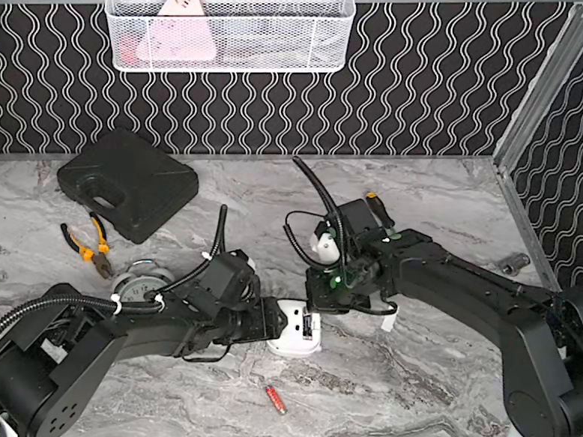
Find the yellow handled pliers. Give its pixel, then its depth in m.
(100, 258), 1.055 m
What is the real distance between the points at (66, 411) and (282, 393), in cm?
47.9
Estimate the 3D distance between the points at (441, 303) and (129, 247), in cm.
62.5
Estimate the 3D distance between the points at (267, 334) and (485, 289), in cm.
35.8
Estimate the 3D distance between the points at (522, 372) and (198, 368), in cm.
54.5
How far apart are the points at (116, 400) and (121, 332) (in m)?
0.409
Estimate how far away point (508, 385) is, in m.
0.521
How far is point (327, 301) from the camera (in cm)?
84.6
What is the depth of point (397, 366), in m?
0.935
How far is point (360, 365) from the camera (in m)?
0.937
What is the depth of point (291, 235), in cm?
81.1
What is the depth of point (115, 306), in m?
0.573
